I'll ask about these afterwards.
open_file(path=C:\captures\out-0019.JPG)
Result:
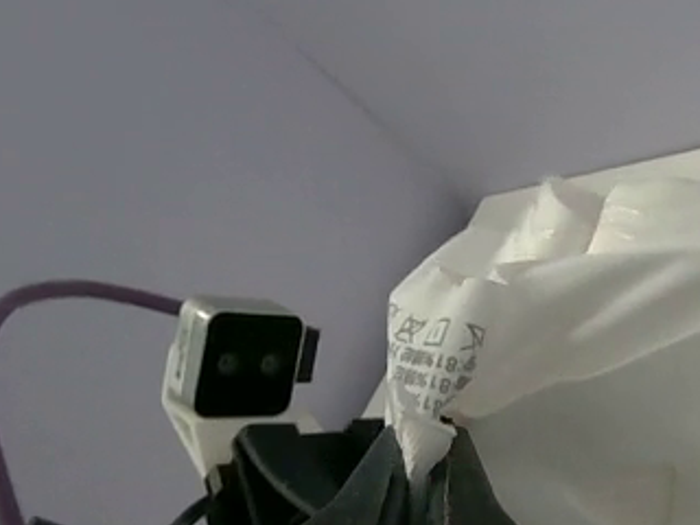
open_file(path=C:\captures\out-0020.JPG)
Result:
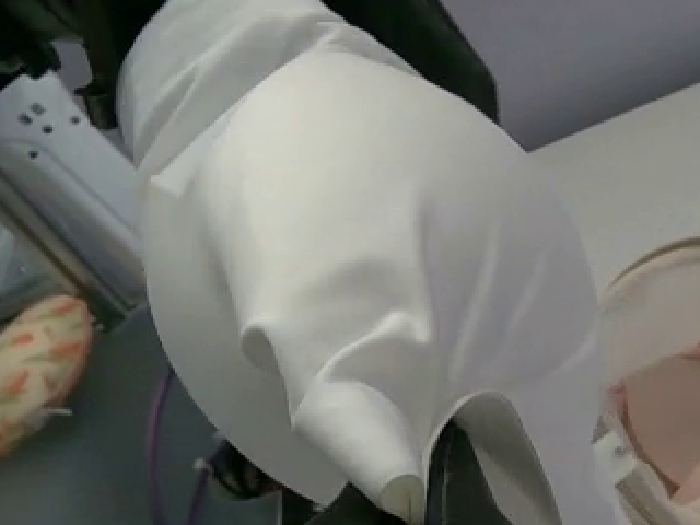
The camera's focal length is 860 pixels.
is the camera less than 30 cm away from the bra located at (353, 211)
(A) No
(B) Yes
B
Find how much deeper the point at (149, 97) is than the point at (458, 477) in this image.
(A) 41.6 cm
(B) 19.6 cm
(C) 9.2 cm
C
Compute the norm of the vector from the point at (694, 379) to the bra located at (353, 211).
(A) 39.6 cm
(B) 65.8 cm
A
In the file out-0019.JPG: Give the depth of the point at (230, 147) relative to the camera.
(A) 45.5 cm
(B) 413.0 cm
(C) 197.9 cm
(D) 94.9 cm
D
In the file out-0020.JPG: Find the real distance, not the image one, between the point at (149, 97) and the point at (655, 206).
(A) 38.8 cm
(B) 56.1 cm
B
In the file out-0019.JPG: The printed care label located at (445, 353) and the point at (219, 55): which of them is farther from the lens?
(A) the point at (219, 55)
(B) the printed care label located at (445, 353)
A
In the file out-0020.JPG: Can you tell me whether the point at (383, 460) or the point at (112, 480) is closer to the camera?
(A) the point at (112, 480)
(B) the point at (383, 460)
B
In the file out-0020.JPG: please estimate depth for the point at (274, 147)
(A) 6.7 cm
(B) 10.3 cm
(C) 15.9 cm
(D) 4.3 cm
C
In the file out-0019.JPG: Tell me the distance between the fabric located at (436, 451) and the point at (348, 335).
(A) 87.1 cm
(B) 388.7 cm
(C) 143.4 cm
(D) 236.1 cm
A
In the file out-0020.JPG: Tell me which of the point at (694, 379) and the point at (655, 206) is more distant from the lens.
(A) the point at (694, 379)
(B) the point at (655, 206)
B
